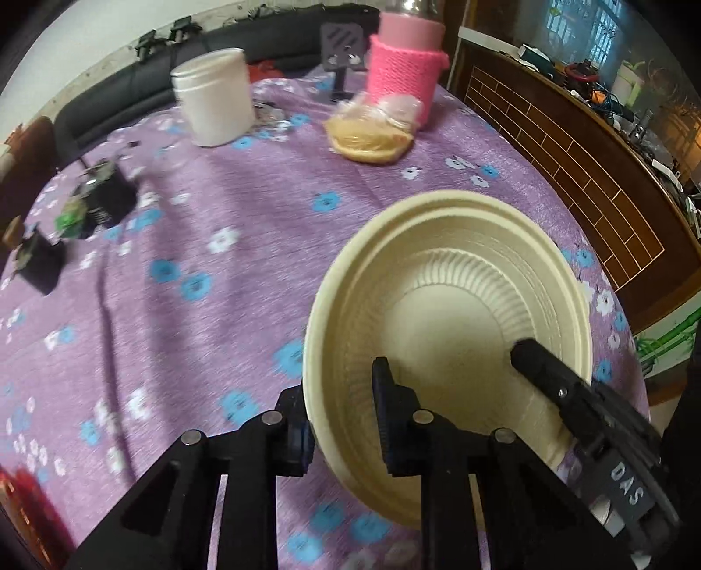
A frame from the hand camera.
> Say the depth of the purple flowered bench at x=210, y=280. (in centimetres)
16.8 cm.
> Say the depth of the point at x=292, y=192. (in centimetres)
21.2 cm.
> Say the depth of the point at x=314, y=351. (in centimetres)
7.9 cm.
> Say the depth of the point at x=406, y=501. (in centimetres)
7.1 cm.
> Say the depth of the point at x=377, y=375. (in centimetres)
9.6 cm.
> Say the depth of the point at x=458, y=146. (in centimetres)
25.6 cm.
